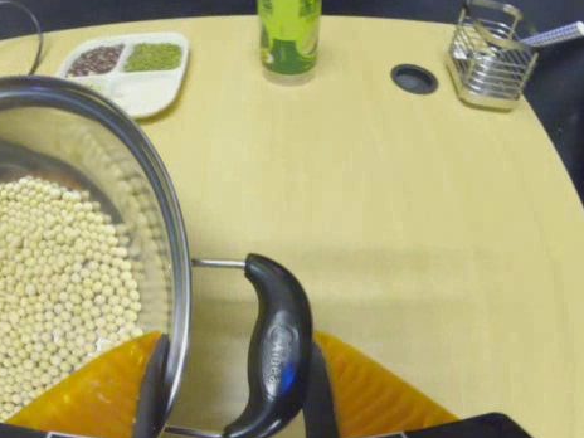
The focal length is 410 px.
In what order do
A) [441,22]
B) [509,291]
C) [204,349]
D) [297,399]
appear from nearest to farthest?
[297,399] → [204,349] → [509,291] → [441,22]

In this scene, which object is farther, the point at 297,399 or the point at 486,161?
the point at 486,161

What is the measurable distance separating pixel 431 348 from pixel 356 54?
0.38 meters

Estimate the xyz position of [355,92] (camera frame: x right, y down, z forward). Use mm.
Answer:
(72, -152, 410)

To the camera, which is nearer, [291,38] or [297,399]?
[297,399]

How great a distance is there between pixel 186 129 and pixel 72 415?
13.11 inches

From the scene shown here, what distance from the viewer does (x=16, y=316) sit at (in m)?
0.19

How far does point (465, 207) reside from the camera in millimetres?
337

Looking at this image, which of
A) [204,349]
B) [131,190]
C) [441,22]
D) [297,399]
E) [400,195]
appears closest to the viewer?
[297,399]

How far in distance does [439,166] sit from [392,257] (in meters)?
0.12

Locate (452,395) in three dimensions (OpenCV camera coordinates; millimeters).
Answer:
(121, 146, 251)

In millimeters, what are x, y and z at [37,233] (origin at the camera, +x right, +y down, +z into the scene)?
(-158, 14, 215)

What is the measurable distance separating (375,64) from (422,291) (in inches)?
11.97

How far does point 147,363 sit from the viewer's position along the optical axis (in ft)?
0.39

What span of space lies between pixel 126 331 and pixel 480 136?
38.1cm

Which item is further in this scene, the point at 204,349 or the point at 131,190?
the point at 204,349

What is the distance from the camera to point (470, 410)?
0.24m

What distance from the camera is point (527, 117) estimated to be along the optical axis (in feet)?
1.33

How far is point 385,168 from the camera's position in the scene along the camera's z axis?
1.170ft

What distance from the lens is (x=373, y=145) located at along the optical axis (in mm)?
371

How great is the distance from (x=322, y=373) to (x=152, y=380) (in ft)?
0.17

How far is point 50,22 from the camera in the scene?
0.52 metres

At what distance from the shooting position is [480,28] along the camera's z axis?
0.33 meters
